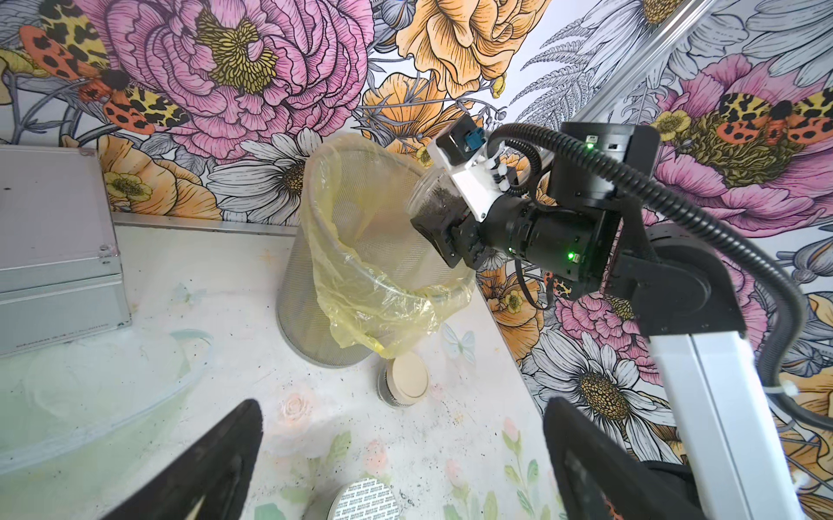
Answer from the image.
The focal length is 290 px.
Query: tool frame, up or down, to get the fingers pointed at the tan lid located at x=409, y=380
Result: Move the gripper down.
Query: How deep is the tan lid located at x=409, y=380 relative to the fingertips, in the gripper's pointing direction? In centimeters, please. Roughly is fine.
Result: 29 centimeters more.
